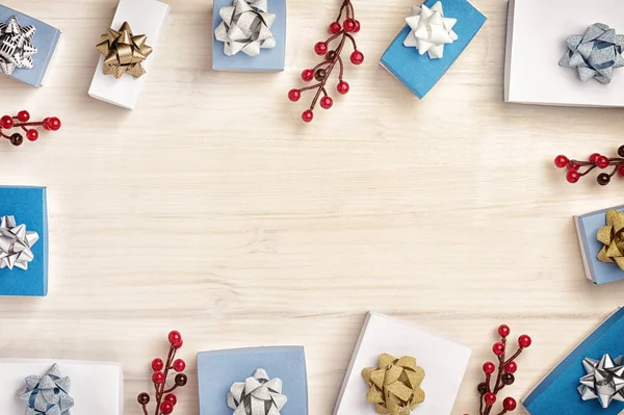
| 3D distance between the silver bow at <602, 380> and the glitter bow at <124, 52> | 53 centimetres. |
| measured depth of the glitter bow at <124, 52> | 91 centimetres. |
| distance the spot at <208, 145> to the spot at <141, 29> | 12 centimetres. |
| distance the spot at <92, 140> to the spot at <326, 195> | 22 centimetres. |
